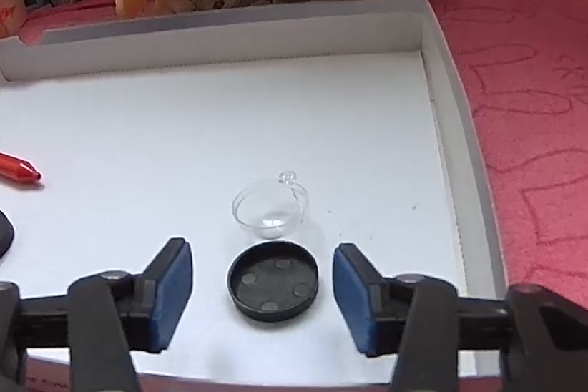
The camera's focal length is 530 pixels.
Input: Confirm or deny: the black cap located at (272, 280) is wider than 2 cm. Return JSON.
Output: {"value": true}
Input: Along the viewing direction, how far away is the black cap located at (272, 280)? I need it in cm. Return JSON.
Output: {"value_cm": 19.2}
